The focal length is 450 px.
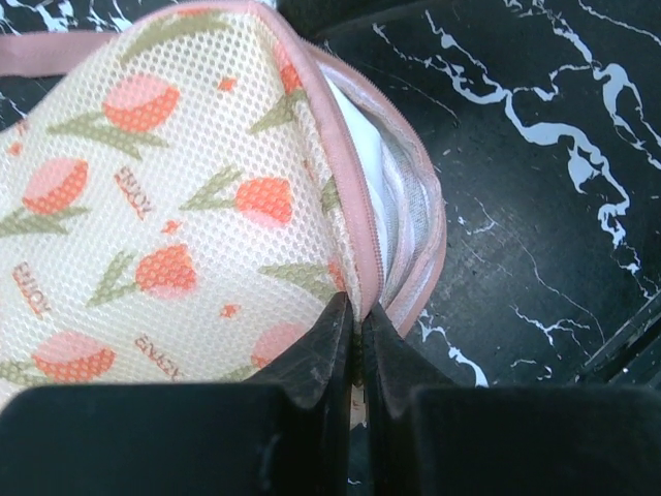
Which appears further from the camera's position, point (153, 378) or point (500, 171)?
point (500, 171)

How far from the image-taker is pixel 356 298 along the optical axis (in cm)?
14.0

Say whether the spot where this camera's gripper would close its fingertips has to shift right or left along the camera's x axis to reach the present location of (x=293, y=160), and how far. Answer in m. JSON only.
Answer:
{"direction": "left", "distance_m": 0.022}

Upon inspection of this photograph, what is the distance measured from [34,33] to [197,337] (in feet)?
0.60

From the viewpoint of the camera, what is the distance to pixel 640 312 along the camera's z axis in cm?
22.7

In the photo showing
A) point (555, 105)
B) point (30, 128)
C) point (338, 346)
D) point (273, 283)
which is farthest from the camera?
point (555, 105)

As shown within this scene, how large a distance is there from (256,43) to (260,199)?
5.7 centimetres

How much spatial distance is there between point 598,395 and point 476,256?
205 mm

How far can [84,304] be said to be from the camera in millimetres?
169

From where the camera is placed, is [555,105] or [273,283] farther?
[555,105]

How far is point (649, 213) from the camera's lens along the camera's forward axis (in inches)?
8.86

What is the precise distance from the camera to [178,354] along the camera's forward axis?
0.17 meters

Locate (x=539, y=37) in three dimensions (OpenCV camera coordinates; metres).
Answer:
(0.109, -0.110, 0.225)

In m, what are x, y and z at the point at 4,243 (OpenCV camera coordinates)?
(-0.125, -0.002, 0.180)

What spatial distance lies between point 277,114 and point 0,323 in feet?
0.43

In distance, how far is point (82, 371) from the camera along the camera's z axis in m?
0.17

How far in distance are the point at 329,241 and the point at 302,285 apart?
0.060ft

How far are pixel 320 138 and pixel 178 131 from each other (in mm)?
54

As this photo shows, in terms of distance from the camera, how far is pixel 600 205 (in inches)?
8.89

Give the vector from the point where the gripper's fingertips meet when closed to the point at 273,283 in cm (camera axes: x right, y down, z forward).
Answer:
(-2.9, -0.8, 1.0)

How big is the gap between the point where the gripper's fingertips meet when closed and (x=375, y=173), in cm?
4.8

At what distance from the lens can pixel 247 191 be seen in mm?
161

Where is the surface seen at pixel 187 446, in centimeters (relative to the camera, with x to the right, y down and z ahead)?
(-1.0, 1.4, 3.2)

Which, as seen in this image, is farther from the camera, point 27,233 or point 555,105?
point 555,105

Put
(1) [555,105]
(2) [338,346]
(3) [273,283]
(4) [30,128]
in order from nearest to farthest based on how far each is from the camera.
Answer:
(2) [338,346], (3) [273,283], (4) [30,128], (1) [555,105]

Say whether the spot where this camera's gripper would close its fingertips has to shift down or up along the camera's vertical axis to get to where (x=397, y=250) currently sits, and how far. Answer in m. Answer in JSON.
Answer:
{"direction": "up", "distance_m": 0.019}

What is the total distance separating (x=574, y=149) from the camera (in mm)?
226
